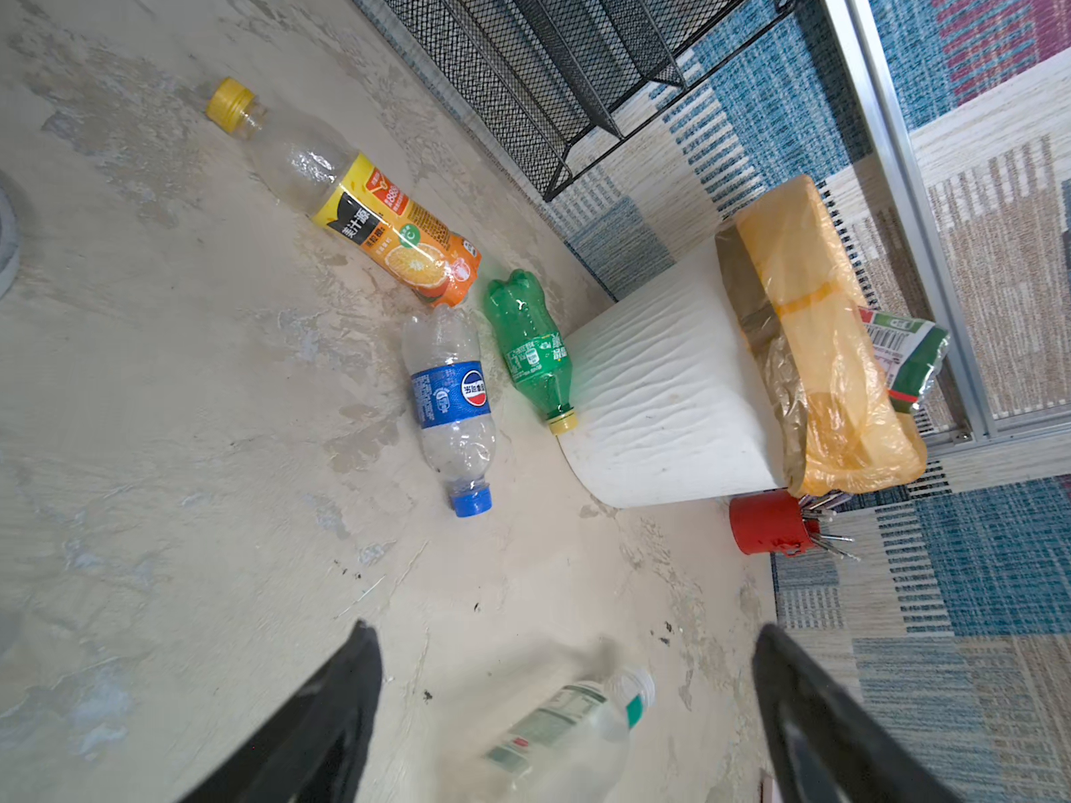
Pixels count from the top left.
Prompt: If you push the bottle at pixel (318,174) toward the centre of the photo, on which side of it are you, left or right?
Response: Left

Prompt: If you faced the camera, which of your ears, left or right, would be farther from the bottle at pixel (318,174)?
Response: Left

